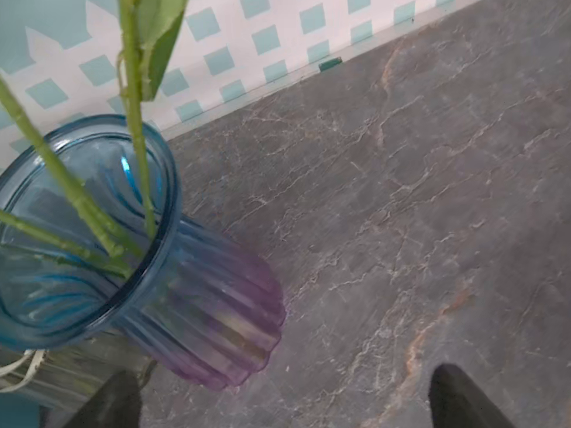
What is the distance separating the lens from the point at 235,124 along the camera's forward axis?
0.455 meters

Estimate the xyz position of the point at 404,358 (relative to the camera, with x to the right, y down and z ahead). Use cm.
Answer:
(9.5, 10.6, 32.6)

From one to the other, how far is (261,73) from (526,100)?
0.977ft

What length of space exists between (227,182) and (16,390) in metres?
0.242

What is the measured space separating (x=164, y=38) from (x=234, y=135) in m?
0.303

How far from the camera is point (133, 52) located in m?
0.147

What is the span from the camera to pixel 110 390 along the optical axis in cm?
8.8

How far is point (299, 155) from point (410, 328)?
7.56 inches

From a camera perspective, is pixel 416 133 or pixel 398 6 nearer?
pixel 416 133

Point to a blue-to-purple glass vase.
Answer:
(202, 312)

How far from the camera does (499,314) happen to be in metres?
0.324

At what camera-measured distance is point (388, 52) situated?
455 mm

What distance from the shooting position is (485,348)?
1.042ft

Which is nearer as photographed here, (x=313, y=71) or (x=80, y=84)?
(x=80, y=84)

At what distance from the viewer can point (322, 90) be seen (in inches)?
17.72

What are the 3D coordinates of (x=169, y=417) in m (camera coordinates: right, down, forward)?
(-0.097, 0.156, 0.343)

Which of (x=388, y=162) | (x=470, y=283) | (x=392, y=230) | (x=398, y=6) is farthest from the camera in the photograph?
(x=398, y=6)

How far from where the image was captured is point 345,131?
421mm
